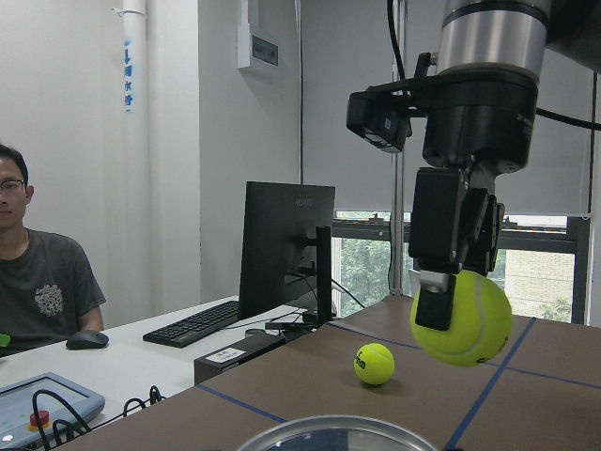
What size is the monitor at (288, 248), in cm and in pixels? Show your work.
Real span ≈ 31.6 cm
Edge pixels: (285, 303), (292, 184)
Span in the image = √((292 − 285)² + (303 − 184)²) = 119 px
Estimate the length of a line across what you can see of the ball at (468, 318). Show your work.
Real span ≈ 7.2 cm
Edge pixels: (420, 344), (506, 298)
Span in the image = √((506 − 420)² + (344 − 298)²) = 98 px
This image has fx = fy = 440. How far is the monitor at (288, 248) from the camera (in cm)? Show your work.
Distance = focal length × real span / span in the image = 440 × 31.6 / 119 = 116.8 cm
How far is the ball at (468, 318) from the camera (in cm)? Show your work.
Distance = focal length × real span / span in the image = 440 × 7.2 / 98 = 32.3 cm
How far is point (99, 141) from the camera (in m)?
2.424
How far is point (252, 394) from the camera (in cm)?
70.2
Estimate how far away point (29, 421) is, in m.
0.748
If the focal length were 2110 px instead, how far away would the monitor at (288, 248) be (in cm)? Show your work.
Distance = focal length × real span / span in the image = 2110 × 31.6 / 119 = 560.3 cm
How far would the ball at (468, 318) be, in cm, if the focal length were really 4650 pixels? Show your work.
Distance = focal length × real span / span in the image = 4650 × 7.2 / 98 = 341.6 cm
